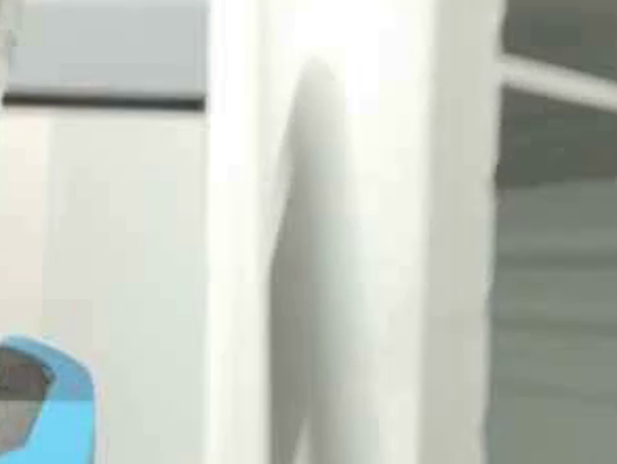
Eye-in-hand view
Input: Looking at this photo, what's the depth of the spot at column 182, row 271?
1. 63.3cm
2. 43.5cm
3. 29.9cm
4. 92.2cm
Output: 2. 43.5cm
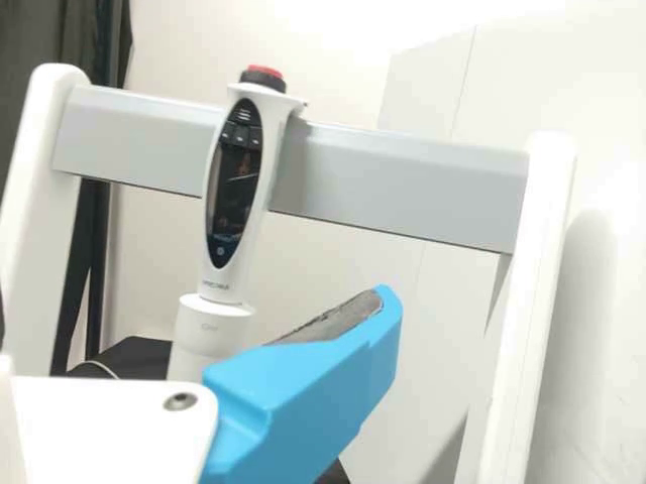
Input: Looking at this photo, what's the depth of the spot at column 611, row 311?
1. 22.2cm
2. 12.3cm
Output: 1. 22.2cm
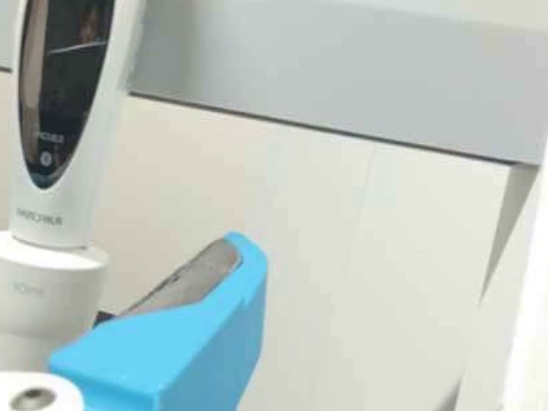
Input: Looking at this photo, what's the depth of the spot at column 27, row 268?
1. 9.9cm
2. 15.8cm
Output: 2. 15.8cm
